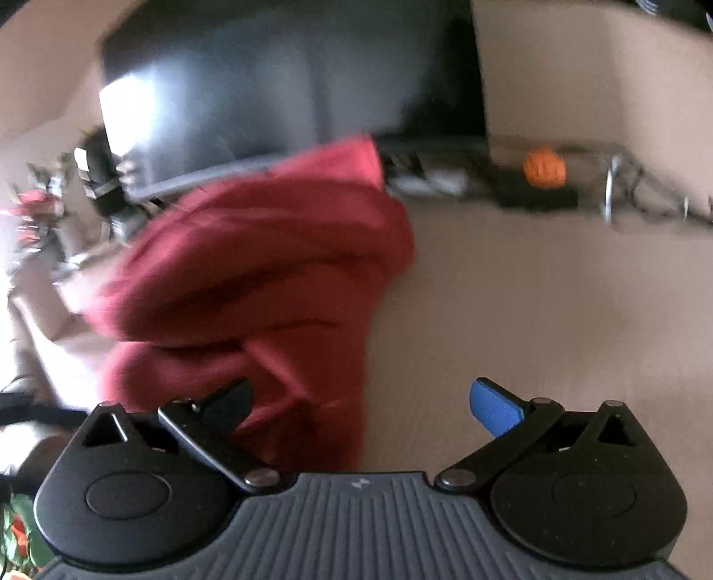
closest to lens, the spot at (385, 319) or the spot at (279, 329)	spot at (279, 329)
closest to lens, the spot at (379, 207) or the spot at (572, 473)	spot at (572, 473)
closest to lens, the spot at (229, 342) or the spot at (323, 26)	spot at (229, 342)
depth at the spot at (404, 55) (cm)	29.5
